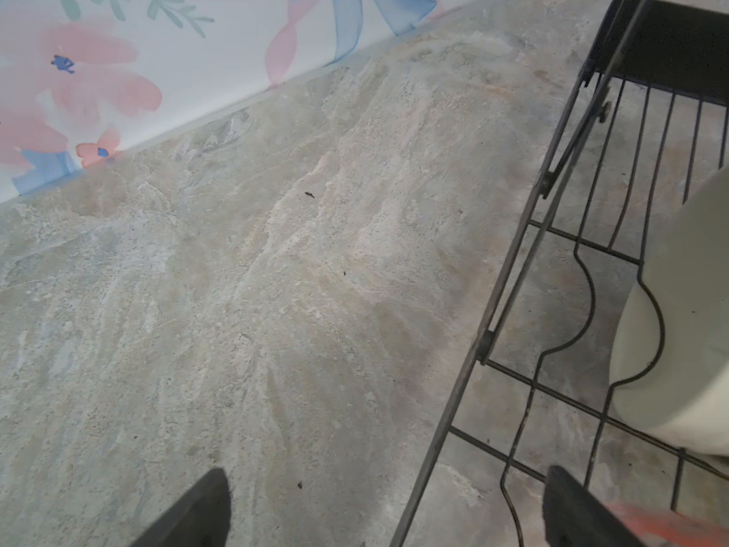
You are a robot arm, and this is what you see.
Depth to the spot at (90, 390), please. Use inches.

9.0 inches.

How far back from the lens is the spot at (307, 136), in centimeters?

30.4 centimeters.

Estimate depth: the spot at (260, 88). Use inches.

13.7 inches.

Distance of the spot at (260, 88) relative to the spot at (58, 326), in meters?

0.243 meters.

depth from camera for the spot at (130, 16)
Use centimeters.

28.0 centimeters.

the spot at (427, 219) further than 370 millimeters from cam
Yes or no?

No.

